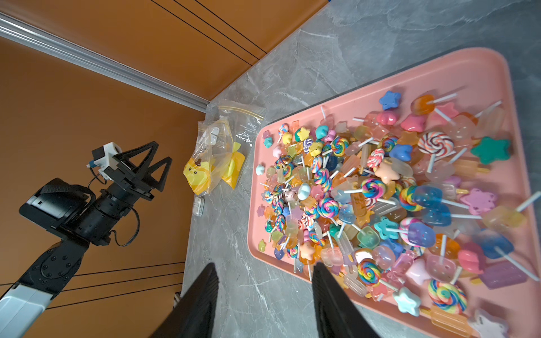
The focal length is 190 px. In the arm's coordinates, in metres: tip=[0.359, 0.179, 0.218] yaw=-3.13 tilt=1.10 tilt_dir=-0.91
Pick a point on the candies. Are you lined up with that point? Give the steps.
Candies: pixel (381, 190)
Spot straight below the gripper: (392, 252)
Error right in the image ≈ 0.004 m
Error up in the image ≈ 0.060 m
Image right, in the arm's axes = (cos(yaw), sin(yaw)) = (cos(-3.13), sin(-3.13)) = (-1.000, -0.012)
Image up, in the arm's axes = (-sin(yaw), cos(yaw)) = (0.012, -1.000)
Move = error right × image right + error up × image up = 0.004 × (-1.000, -0.012) + 0.060 × (0.012, -1.000) = (-0.003, -0.060) m
New position = tip + move = (0.359, 0.179) + (-0.003, -0.060) = (0.356, 0.119) m
Length of the move = √((-0.003)² + (-0.060)²) = 0.060 m
Lined up (within 0.02 m)? 0.060 ≥ 0.02, so no
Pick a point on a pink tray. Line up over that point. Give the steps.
Pink tray: pixel (417, 83)
Spot straight below the gripper: (392, 252)
Error right in the image ≈ 0.054 m
Error up in the image ≈ 0.182 m
Image right, in the arm's axes = (cos(yaw), sin(yaw)) = (cos(-3.13), sin(-3.13)) = (-1.000, -0.012)
Image up, in the arm's axes = (-sin(yaw), cos(yaw)) = (0.012, -1.000)
Move = error right × image right + error up × image up = 0.054 × (-1.000, -0.012) + 0.182 × (0.012, -1.000) = (-0.052, -0.183) m
New position = tip + move = (0.359, 0.179) + (-0.052, -0.183) = (0.307, -0.004) m
Length of the move = √((-0.052)² + (-0.183)²) = 0.190 m
Lined up to begin with (within 0.02 m)? 0.190 ≥ 0.02, so no
